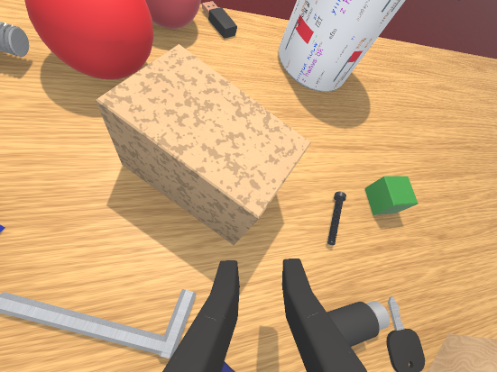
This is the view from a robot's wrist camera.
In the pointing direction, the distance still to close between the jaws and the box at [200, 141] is three centimetres.
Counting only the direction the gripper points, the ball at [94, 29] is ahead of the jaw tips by eight centimetres.
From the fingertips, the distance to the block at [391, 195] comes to thirteen centimetres.
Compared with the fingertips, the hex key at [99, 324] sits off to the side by eight centimetres to the left.
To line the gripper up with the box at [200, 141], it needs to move three centimetres to the left.
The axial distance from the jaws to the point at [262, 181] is two centimetres.
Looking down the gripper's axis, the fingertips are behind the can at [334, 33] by fourteen centimetres.
